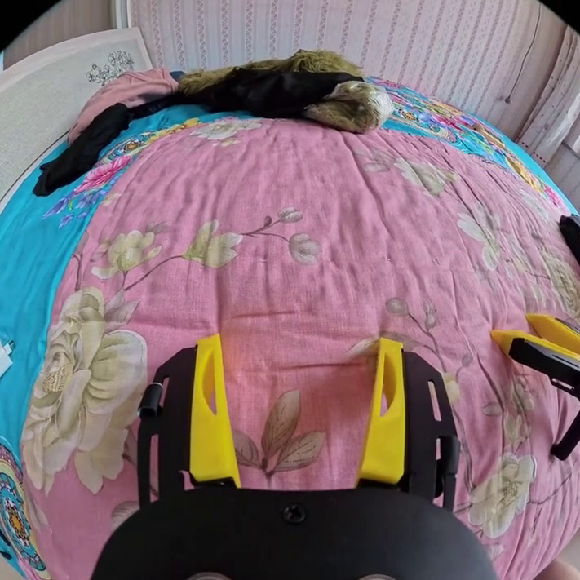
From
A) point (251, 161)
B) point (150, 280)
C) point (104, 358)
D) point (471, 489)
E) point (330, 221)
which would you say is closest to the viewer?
point (471, 489)

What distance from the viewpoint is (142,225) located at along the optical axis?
26.5 centimetres

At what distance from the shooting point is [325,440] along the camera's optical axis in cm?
14.4

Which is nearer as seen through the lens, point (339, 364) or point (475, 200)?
point (339, 364)

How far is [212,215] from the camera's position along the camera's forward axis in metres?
0.268

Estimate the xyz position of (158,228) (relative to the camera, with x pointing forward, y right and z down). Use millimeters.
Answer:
(260, -162, -81)

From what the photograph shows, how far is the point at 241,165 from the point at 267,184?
2.94 inches

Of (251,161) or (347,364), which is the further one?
(251,161)

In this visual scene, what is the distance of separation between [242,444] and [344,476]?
0.265 ft

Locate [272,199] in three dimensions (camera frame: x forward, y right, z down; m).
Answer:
(0.284, -0.023, -0.115)

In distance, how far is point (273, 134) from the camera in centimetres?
41.5

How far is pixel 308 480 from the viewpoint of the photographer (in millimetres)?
127

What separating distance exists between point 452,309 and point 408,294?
0.186ft

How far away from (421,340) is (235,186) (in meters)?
0.292

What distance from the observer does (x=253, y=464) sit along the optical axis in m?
0.134

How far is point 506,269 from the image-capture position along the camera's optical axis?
0.270 m

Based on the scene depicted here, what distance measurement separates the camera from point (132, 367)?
0.173 metres

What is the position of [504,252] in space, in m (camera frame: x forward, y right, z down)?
(0.294, 0.368, -0.086)

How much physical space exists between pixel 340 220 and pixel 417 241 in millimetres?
100

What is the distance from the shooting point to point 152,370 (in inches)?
6.91

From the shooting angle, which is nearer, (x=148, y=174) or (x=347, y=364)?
(x=347, y=364)

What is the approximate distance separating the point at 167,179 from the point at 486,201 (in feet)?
1.972

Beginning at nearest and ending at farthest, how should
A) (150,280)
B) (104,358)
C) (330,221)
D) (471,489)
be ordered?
1. (471,489)
2. (104,358)
3. (150,280)
4. (330,221)
